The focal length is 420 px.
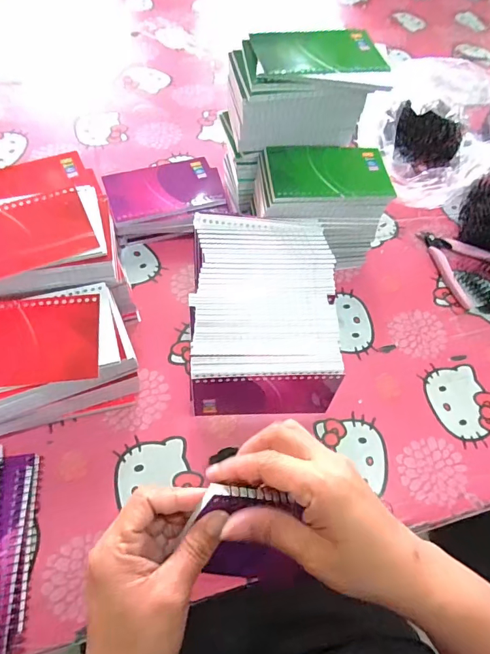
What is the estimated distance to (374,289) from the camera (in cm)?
50.4

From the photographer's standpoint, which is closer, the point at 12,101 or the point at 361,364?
the point at 361,364

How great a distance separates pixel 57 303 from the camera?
1.189 feet

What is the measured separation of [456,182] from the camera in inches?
20.79

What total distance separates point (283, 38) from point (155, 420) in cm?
41.0

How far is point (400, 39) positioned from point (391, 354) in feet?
2.38

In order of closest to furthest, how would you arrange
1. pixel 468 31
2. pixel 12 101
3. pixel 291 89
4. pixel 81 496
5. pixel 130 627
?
pixel 130 627 → pixel 81 496 → pixel 291 89 → pixel 12 101 → pixel 468 31

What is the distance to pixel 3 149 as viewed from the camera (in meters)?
0.58

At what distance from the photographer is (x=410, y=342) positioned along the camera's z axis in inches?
18.59

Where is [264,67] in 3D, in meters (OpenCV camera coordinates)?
(0.019, -0.248, 0.400)

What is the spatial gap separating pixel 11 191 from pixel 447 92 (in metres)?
0.55

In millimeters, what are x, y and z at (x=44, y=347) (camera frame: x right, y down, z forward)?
(-164, 17, 343)

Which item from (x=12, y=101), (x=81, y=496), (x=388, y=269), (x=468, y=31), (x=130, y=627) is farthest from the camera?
(x=468, y=31)

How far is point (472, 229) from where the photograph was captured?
1.831 ft

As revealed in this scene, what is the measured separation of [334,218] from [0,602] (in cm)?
44.8

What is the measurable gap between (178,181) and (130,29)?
483 millimetres

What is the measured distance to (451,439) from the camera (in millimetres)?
419

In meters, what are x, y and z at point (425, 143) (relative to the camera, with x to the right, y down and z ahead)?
(0.274, -0.278, 0.634)

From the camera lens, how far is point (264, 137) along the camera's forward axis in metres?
0.45

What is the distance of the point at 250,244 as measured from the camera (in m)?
0.43

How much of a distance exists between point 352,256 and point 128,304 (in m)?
0.27

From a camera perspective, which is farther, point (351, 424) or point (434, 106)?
point (434, 106)

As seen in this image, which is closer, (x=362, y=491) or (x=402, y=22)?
(x=362, y=491)
